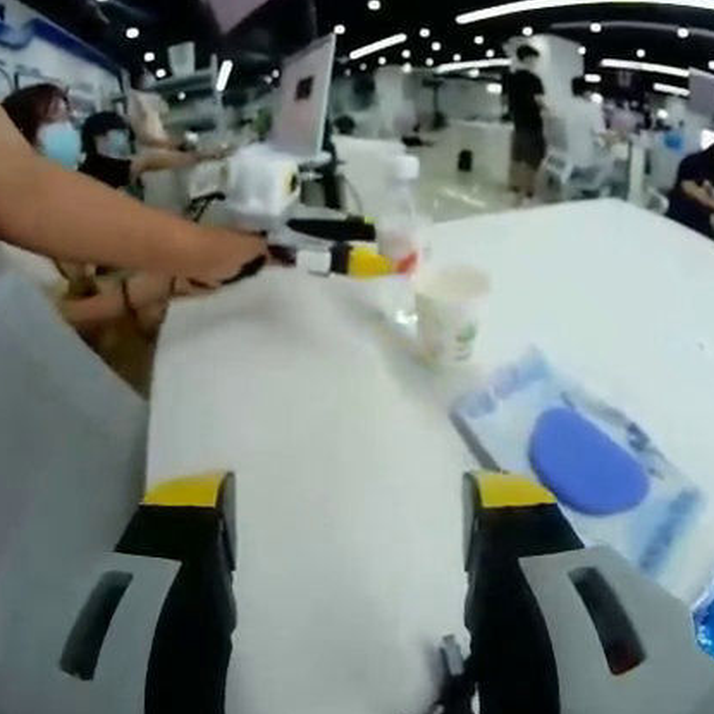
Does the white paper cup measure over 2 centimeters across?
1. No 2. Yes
2. Yes
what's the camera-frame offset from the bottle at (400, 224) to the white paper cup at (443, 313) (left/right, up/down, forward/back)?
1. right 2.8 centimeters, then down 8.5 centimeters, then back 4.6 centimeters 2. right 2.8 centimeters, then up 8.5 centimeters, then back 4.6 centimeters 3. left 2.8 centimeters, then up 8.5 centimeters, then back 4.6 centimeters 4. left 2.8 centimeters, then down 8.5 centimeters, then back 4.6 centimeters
1. right 2.8 centimeters, then down 8.5 centimeters, then back 4.6 centimeters
